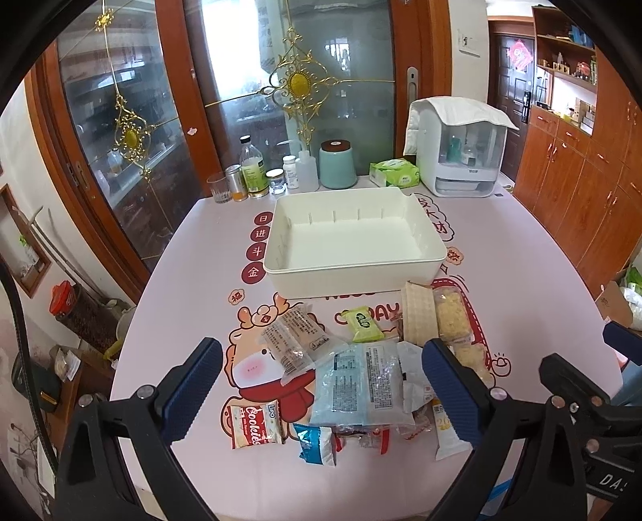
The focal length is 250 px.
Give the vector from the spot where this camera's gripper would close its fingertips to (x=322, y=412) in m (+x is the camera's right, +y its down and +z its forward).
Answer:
(0.004, 0.137, 0.136)

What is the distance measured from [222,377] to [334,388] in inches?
7.64

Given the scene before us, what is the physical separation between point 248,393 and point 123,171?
992 millimetres

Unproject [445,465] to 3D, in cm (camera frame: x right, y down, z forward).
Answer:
(17.4, 26.8, 22.7)

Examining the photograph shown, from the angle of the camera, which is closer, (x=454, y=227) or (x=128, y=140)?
(x=454, y=227)

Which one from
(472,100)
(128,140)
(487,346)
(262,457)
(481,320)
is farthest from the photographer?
(128,140)

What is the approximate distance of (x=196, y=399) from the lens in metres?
0.08

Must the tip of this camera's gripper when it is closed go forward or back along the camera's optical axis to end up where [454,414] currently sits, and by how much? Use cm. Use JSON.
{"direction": "back", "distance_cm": 5.9}

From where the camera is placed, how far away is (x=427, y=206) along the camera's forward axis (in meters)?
0.63

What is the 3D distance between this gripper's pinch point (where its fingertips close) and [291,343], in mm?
228

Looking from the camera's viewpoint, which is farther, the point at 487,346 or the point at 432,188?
the point at 432,188

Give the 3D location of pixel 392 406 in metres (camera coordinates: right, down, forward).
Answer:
(0.089, 0.164, 0.258)

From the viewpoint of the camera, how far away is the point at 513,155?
6.659 feet

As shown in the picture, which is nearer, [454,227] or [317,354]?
[317,354]

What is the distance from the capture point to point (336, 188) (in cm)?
72.1

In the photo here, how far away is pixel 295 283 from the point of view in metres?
0.41

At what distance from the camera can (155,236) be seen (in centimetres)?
97.8

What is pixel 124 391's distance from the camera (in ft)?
1.09

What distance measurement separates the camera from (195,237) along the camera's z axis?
2.110ft

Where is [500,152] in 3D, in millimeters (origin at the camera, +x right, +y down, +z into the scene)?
(543, -357, 526)

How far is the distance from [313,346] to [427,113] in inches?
25.39

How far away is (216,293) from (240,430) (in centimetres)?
28.8

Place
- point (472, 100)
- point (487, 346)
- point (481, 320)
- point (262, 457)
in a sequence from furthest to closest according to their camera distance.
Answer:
point (472, 100)
point (481, 320)
point (487, 346)
point (262, 457)

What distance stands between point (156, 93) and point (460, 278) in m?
1.05

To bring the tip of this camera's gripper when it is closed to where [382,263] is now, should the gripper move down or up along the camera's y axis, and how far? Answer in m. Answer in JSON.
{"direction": "up", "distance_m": 0.048}

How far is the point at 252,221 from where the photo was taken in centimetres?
65.5

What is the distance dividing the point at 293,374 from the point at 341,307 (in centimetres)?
15.6
